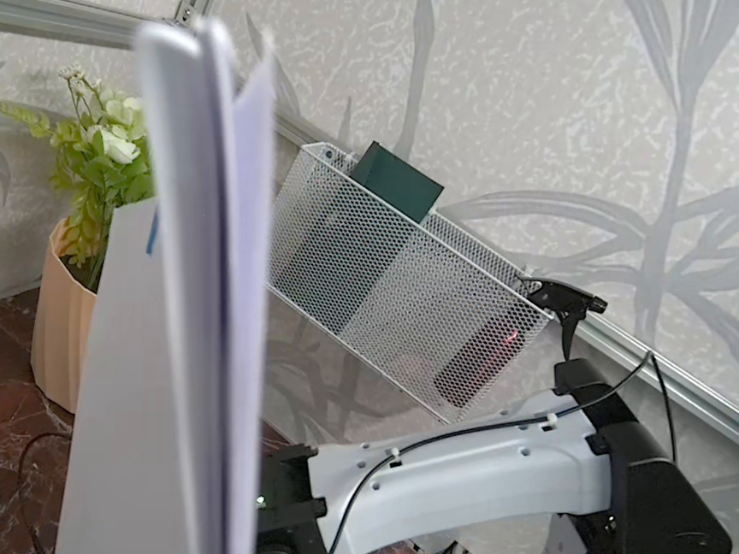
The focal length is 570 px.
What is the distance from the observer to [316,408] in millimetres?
934

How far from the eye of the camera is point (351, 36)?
0.807 meters

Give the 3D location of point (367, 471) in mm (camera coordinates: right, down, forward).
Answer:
(-4, 124, 396)

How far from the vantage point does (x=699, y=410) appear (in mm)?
778

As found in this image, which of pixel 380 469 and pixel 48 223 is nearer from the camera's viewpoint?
pixel 380 469

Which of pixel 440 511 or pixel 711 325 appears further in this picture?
pixel 711 325

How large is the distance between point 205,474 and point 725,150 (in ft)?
2.558

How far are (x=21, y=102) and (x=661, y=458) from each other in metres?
0.709

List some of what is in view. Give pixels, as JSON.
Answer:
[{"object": "blue paperclip", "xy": [154, 233]}]

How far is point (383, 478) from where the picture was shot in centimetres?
39.0

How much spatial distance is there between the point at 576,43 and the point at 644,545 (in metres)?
0.534

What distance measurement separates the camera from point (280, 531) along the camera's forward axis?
1.204 ft

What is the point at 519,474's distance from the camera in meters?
0.394

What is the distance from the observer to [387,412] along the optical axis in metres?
0.904

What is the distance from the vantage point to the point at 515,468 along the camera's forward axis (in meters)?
0.394

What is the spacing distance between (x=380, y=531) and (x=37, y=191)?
65.1 centimetres

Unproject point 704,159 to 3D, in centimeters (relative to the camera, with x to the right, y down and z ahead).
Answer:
(34.5, -11.5, 74.7)
